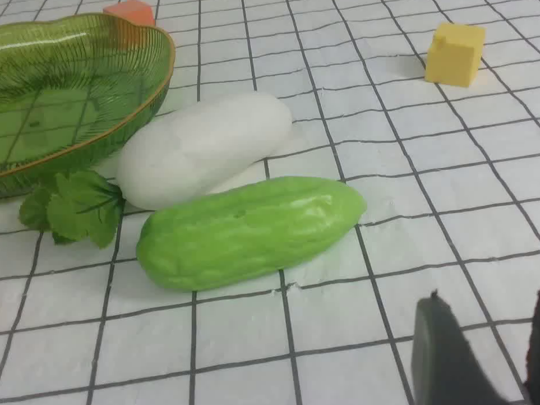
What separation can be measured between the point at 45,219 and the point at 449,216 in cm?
24.6

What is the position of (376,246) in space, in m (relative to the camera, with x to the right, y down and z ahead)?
(0.060, 0.025, 0.296)

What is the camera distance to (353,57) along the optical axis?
1.540 feet

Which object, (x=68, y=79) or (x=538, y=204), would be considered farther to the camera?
(x=68, y=79)

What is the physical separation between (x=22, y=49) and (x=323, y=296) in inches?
14.76

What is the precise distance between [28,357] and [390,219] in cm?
21.0

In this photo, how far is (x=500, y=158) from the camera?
338 mm

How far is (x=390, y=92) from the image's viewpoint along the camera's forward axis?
41.7 cm

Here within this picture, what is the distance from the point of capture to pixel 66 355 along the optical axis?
0.882ft

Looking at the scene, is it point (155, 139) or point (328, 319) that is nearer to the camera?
point (328, 319)

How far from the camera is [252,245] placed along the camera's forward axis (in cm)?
26.2

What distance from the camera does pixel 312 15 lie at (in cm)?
55.1

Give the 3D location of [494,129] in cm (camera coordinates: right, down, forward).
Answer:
(15.6, -5.1, 36.3)

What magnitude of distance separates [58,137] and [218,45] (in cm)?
18.6

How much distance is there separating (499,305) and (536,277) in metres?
0.028

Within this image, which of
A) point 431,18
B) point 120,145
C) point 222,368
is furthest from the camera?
point 431,18

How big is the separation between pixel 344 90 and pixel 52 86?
26.0 cm

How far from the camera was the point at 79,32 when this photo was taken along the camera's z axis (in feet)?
1.611

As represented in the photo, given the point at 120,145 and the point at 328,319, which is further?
the point at 120,145

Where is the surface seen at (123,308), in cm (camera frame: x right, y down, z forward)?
(-7.9, 5.7, 28.7)

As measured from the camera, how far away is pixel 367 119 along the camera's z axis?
392 mm

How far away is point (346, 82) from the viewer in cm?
43.6

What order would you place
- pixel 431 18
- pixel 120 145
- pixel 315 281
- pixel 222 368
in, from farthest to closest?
1. pixel 431 18
2. pixel 120 145
3. pixel 315 281
4. pixel 222 368
